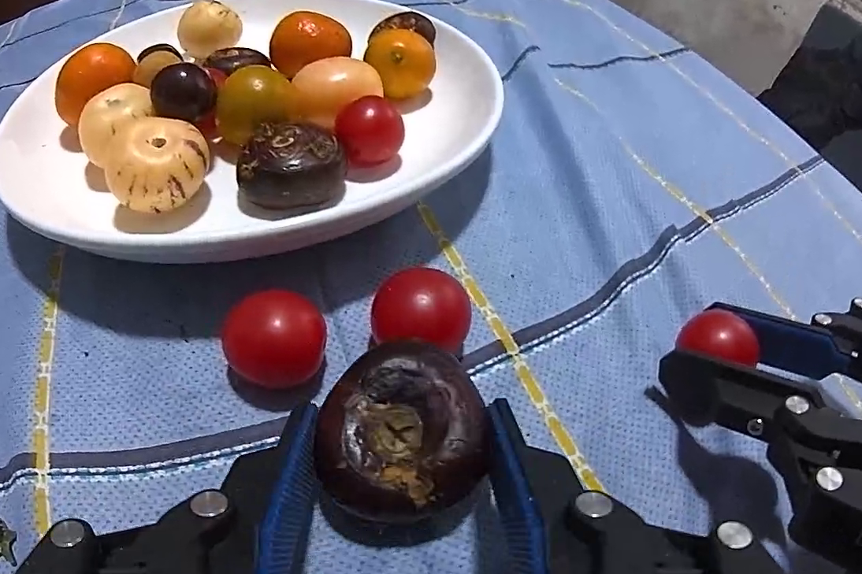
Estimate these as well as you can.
Question: If the arm reached for the image centre instead of the white plate located at (45, 181), which way would it be off from the white plate located at (45, 181), left or right?
Answer: right

Question: To fix the centring error on the white plate located at (45, 181), should the camera be rotated left or right?
Answer: left

Question: Pushing it away from the image centre, which direction does the small red tomato located at (273, 334) go: right or left?
Answer: left

